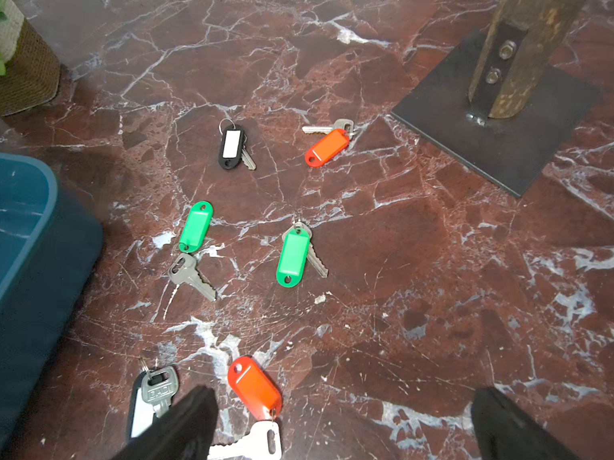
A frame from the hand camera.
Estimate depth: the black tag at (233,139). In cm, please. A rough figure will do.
28 cm from the camera.
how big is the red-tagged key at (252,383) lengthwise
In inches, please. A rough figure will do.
Looks like 2 in.
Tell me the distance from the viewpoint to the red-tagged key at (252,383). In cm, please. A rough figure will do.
Maybe 20 cm.
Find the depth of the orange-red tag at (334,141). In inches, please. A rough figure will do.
I'd estimate 10 in.
